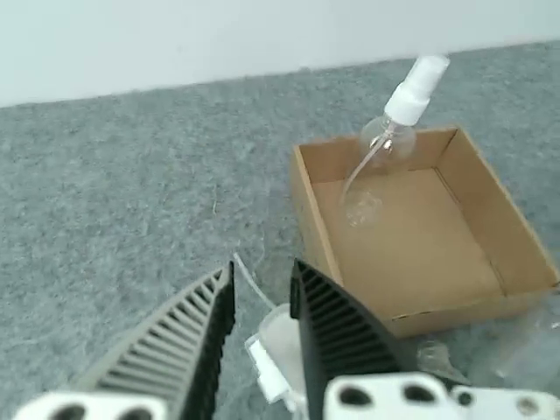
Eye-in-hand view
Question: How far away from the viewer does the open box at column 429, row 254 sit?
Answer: 31.6 cm

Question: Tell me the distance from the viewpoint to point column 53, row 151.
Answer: 35.8 cm

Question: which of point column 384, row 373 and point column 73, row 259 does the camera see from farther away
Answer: point column 73, row 259

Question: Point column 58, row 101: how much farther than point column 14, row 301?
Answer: 12.5 cm

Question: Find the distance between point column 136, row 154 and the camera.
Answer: 35.8 cm

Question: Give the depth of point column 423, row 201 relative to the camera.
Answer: 34.5 cm

